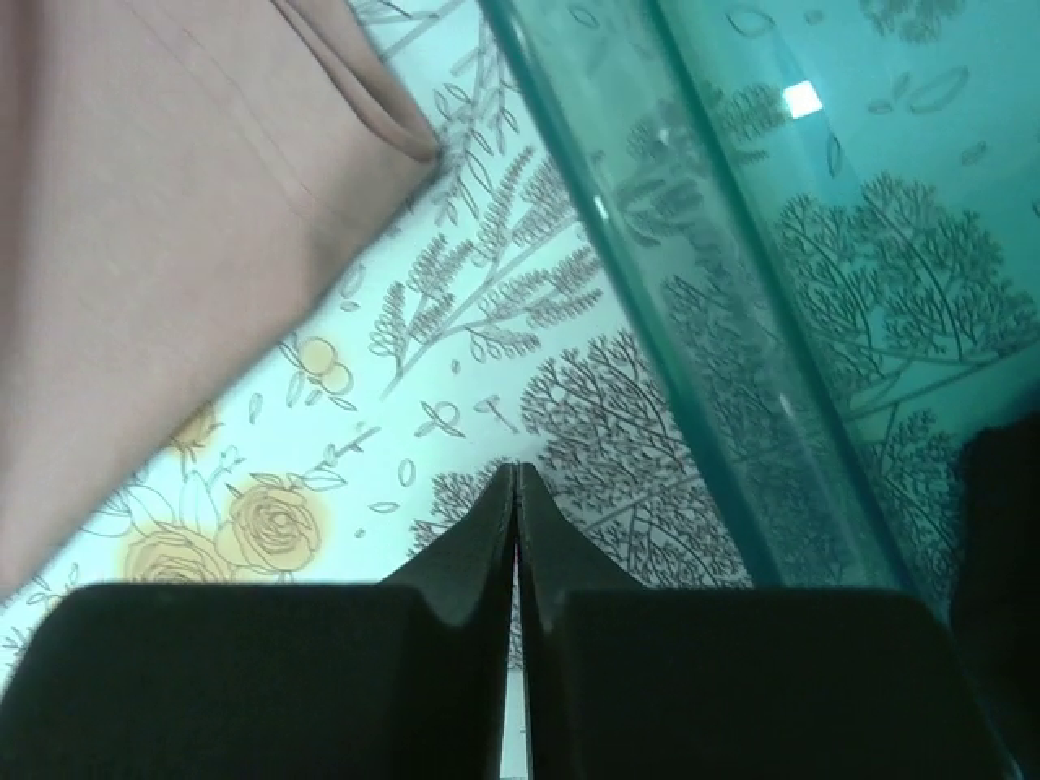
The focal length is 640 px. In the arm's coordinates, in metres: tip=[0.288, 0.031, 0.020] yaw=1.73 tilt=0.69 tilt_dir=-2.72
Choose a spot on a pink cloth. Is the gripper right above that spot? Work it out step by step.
Pink cloth: at (203, 153)
Going straight down, the gripper lands at: (522, 468)
Error right in the picture ≈ -0.080 m
Error up in the picture ≈ 0.076 m
Picture right, in the arm's axes = (cos(yaw), sin(yaw)) = (cos(1.73), sin(1.73)) = (-0.159, 0.987)
Picture up, in the arm's axes = (-sin(yaw), cos(yaw)) = (-0.987, -0.159)
Move = error right * picture right + error up * picture up = -0.080 * (-0.159, 0.987) + 0.076 * (-0.987, -0.159) = (-0.062, -0.091) m
Target = tip + move = (0.288, 0.031) + (-0.062, -0.091) = (0.226, -0.060) m
Distance to move = sqrt((-0.062)^2 + (-0.091)^2) = 0.110 m
Lined up (within 0.02 m)? 0.110 >= 0.02, so no
